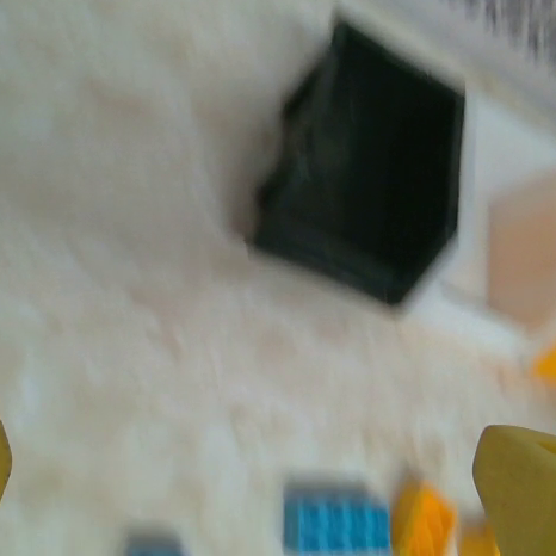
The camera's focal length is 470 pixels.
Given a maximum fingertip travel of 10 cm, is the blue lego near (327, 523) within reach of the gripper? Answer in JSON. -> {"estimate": false}
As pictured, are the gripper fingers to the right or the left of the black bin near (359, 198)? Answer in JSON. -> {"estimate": "left"}
